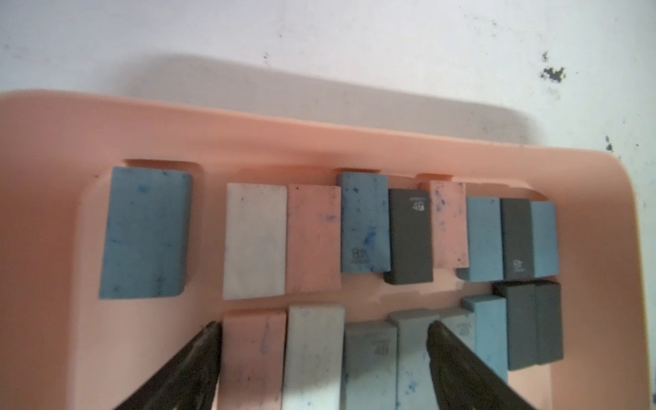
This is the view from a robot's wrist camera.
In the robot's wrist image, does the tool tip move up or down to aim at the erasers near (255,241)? up
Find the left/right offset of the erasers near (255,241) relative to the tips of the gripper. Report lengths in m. 0.030 to the left
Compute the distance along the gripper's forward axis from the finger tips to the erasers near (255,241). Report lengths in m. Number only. 0.017
